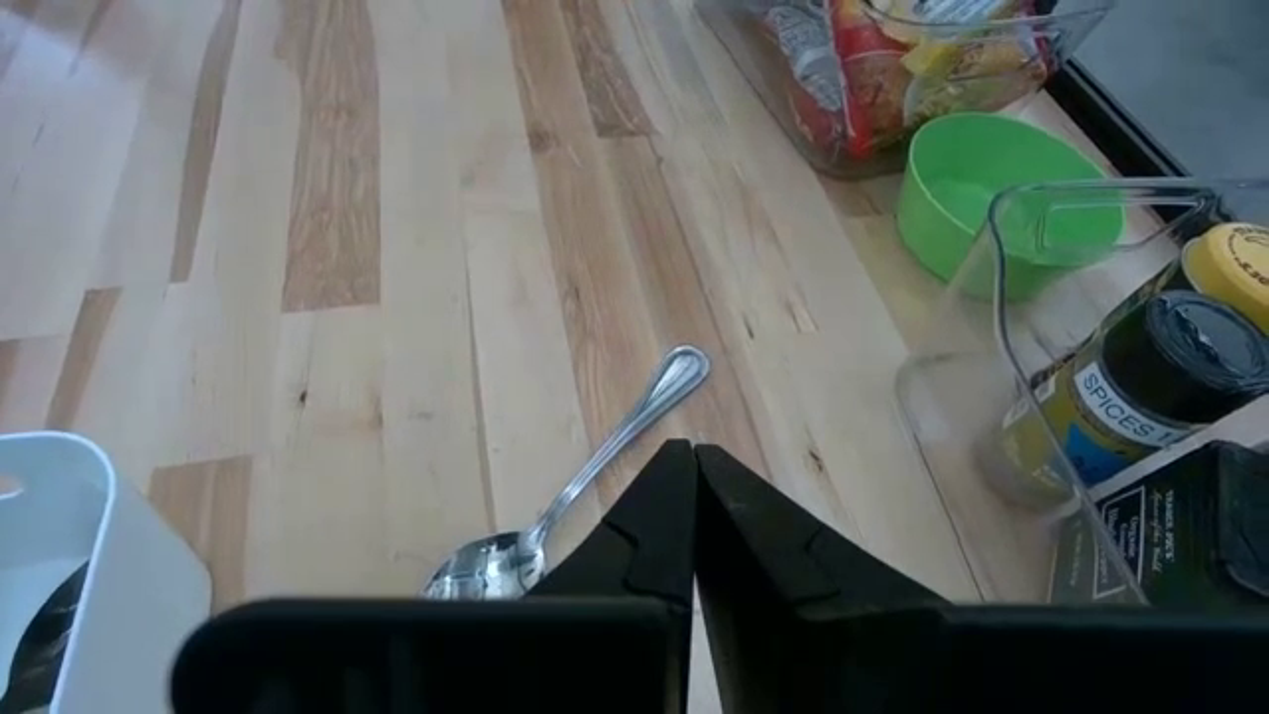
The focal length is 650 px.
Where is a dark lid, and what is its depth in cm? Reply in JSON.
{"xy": [1182, 348], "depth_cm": 21.2}
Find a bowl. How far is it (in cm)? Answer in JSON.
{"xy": [980, 155], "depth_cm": 40.1}
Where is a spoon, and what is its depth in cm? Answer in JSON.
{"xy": [496, 566], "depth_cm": 23.7}
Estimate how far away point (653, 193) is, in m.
0.385
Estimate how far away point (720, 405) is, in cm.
30.8
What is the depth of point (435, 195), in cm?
36.4
